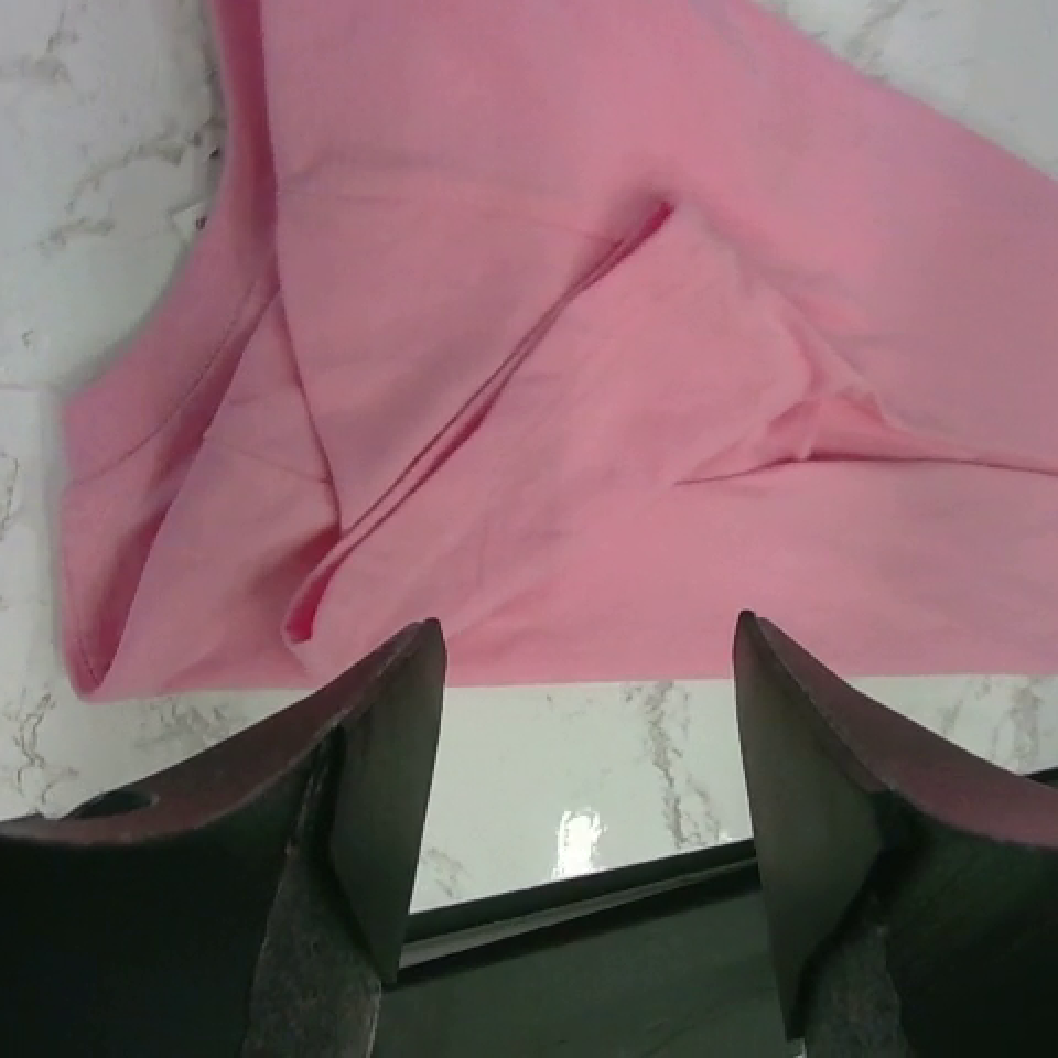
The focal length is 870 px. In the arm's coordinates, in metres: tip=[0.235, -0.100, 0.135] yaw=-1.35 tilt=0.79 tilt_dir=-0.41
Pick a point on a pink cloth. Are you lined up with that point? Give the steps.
Pink cloth: pixel (594, 329)
Where the gripper would land if it went straight down: (370, 500)
Gap right in the picture ≈ 0.075 m
Gap up in the picture ≈ 0.048 m
Picture right, in the arm's axes = (cos(yaw), sin(yaw)) = (cos(-1.35), sin(-1.35)) = (0.219, -0.976)
Picture up, in the arm's axes = (-sin(yaw), cos(yaw)) = (0.976, 0.219)
Move = gap right * picture right + gap up * picture up = 0.075 * (0.219, -0.976) + 0.048 * (0.976, 0.219) = (0.063, -0.063) m
New position = tip + move = (0.235, -0.100) + (0.063, -0.063) = (0.298, -0.163) m
Distance to move = sqrt(0.063^2 + (-0.063)^2) = 0.089 m
Lined up (within 0.02 m)? 0.089 >= 0.02, so no
